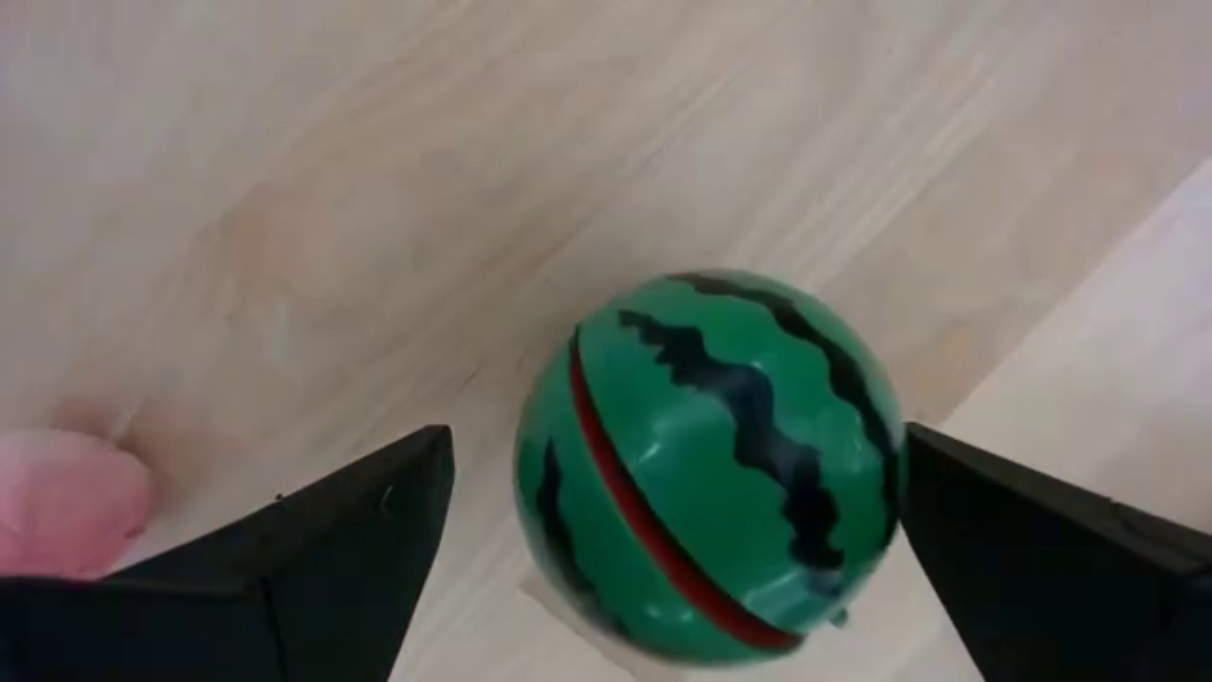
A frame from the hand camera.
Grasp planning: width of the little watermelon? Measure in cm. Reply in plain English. It's about 5.5 centimeters across.
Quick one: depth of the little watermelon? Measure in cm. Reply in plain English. Around 8.0 centimeters.
